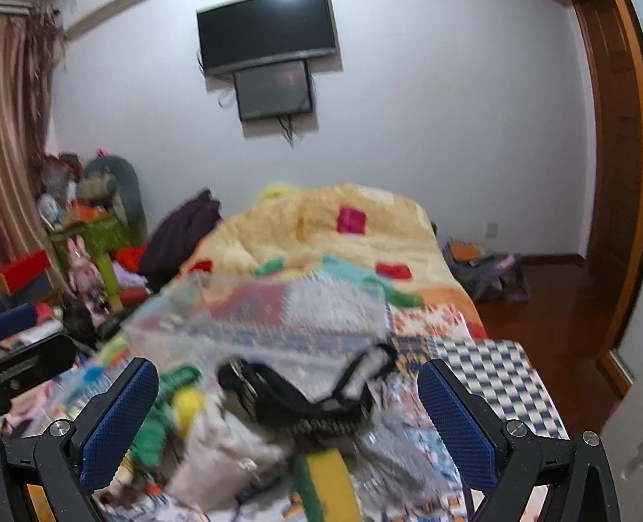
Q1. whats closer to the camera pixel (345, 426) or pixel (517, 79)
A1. Pixel (345, 426).

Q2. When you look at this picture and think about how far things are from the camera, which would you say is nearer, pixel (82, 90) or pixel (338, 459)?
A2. That's pixel (338, 459).

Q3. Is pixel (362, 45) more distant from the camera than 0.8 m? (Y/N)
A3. Y.

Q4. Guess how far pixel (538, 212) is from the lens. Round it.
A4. Close to 1.6 m.

